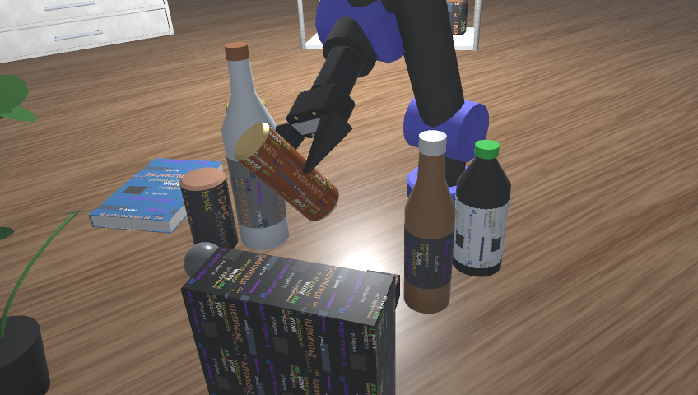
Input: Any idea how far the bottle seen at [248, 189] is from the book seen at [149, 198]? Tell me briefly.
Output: Approximately 26cm.
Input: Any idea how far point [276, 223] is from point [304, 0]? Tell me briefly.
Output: Approximately 222cm.
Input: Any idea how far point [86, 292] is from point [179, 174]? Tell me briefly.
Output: Approximately 31cm.
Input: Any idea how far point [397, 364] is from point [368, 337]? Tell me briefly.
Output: Approximately 25cm.
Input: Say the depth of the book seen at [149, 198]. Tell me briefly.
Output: The book seen at [149, 198] sits about 90cm away.
